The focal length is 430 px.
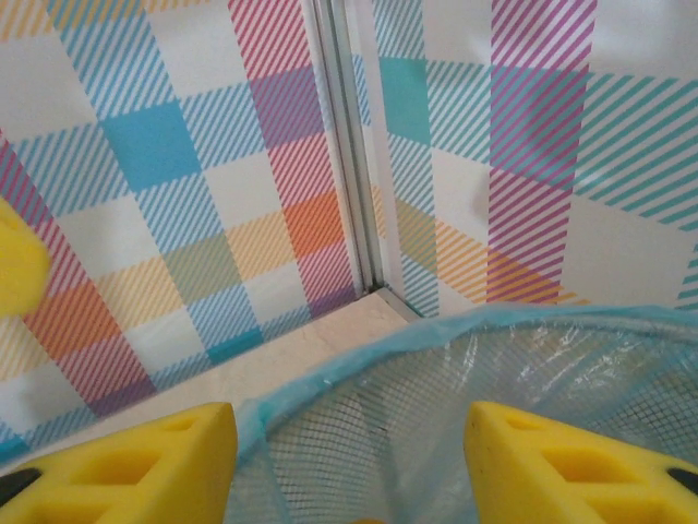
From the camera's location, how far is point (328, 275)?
0.71 meters

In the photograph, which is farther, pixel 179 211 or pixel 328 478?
pixel 179 211

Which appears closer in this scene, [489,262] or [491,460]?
[491,460]

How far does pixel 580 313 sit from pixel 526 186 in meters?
0.22

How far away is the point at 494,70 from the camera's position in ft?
1.14

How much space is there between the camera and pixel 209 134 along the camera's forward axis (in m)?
0.53

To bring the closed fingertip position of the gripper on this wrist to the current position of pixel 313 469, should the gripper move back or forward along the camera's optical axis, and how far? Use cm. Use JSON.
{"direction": "forward", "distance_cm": 7.4}

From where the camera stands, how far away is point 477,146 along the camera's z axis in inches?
15.77

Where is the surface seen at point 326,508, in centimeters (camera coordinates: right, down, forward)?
(-0.7, 10.0, 17.4)

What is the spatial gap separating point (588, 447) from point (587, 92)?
0.945 ft

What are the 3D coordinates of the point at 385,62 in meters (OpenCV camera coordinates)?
(0.047, -0.224, 0.477)

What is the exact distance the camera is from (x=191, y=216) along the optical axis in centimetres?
55.8

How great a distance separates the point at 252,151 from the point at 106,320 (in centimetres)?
29.5

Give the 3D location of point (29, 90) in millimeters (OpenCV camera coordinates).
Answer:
(-315, -174, 425)

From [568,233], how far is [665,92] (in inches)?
4.86

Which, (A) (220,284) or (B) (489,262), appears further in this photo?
(A) (220,284)

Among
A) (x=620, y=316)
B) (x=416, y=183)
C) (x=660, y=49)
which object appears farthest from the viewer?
(x=416, y=183)

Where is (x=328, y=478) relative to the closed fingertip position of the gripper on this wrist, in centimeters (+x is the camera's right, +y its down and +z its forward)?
(-0.8, 5.2, 8.0)

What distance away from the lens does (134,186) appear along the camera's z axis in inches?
20.05

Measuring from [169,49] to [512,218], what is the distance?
1.324 feet

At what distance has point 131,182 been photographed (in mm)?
506

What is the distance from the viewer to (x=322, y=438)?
6.54 inches

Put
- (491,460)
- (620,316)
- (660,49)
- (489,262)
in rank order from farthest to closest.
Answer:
(489,262)
(660,49)
(620,316)
(491,460)

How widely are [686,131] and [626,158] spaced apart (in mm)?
39

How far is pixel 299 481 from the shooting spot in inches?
6.36

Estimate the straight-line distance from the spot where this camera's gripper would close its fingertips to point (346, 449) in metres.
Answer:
0.09

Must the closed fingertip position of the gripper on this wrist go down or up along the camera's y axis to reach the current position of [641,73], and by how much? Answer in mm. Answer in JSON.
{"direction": "up", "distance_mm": 148}
